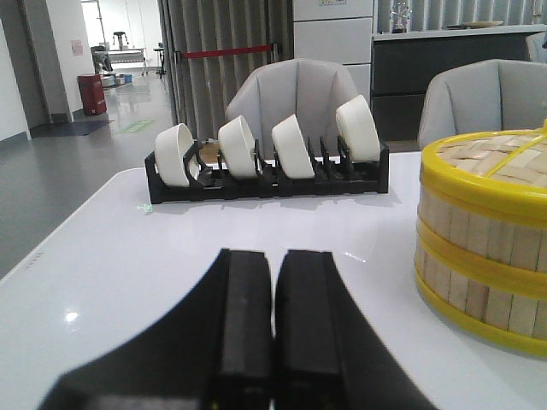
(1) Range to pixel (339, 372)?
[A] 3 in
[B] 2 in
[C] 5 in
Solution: A
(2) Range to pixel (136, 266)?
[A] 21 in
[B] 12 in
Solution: A
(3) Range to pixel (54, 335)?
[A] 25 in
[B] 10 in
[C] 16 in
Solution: C
